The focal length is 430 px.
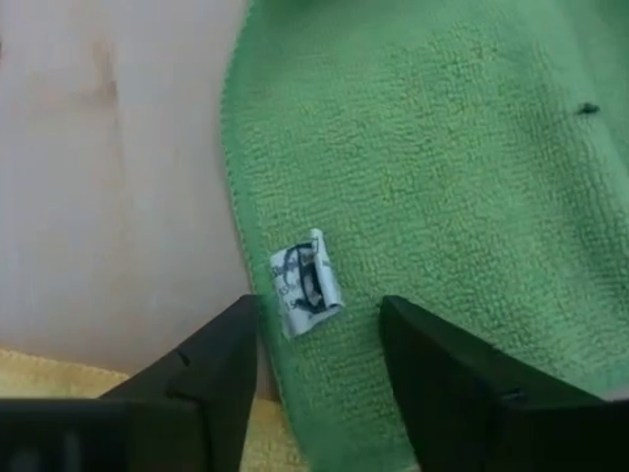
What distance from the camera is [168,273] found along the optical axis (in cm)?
10.3

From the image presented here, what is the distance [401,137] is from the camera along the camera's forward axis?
12.1 cm

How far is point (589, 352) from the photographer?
0.375 feet

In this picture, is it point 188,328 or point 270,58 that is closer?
point 188,328

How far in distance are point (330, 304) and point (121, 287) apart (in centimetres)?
5.3

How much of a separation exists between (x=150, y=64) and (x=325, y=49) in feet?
0.164

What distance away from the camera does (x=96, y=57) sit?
111 mm

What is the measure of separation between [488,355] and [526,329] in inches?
1.85

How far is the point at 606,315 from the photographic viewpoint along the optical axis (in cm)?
11.7

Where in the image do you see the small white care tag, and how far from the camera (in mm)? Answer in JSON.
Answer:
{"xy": [304, 285], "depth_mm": 109}

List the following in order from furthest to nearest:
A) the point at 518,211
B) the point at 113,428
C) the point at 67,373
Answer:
the point at 518,211 > the point at 67,373 > the point at 113,428

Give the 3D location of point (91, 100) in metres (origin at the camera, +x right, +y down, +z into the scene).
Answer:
(-0.060, -0.037, 0.109)

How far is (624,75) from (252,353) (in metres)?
0.130

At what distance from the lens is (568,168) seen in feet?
0.398

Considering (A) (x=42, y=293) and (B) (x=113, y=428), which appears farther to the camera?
(A) (x=42, y=293)

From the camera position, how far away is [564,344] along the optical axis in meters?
0.114

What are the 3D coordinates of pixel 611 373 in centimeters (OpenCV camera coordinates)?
(7.5, 3.5, 11.4)

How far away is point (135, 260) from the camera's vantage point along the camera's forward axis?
10.3 cm
